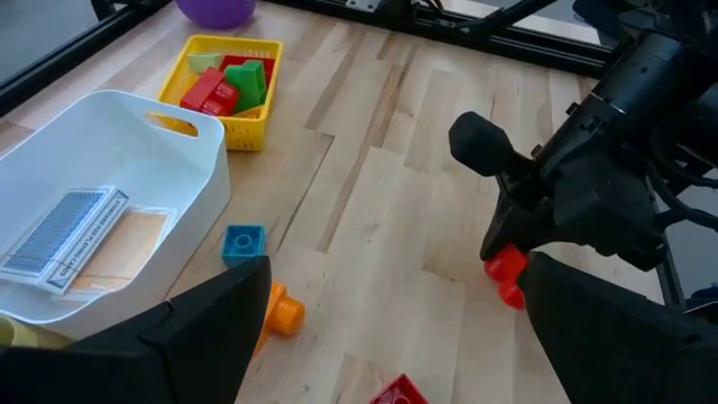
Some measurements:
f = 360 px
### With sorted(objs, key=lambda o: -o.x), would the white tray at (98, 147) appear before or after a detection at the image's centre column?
after

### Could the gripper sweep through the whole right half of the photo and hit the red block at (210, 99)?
no

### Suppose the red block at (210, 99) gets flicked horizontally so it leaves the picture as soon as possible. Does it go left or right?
left

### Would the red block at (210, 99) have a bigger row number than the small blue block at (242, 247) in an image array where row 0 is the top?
no

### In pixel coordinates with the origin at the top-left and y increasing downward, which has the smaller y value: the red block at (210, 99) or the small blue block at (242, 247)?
the red block

